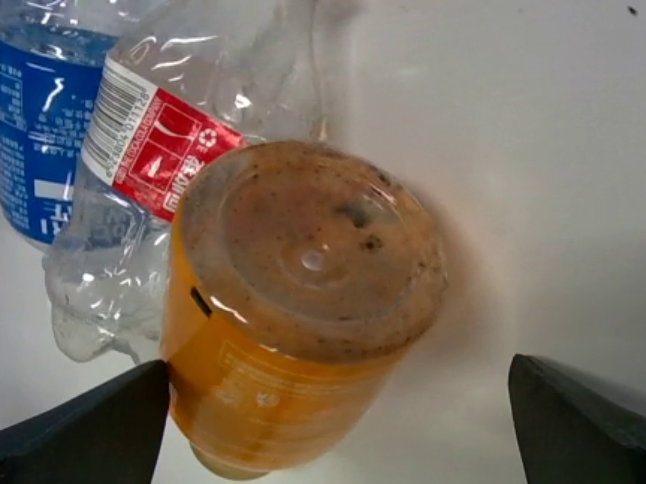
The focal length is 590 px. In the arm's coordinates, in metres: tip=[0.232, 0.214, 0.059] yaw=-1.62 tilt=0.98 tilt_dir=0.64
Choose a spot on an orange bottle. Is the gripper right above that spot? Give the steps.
Orange bottle: pixel (308, 278)
Where the gripper would land: (339, 373)
Gap right in the picture ≈ 0.008 m, ignoring height (the point only appears left of the landing spot because of the viewpoint)
Gap up in the picture ≈ 0.026 m
Picture right, in the arm's axes = (cos(yaw), sin(yaw)) = (cos(-1.62), sin(-1.62)) = (-0.049, -0.999)
Picture up, in the arm's axes = (-sin(yaw), cos(yaw)) = (0.999, -0.049)
Move = gap right × picture right + gap up × picture up = 0.008 × (-0.049, -0.999) + 0.026 × (0.999, -0.049) = (0.026, -0.009) m
Goal = tip + move = (0.232, 0.214) + (0.026, -0.009) = (0.258, 0.205) m
Length of the move = √(0.026² + (-0.009)²) = 0.028 m
Lined up (within 0.02 m)? 0.028 ≥ 0.02, so no
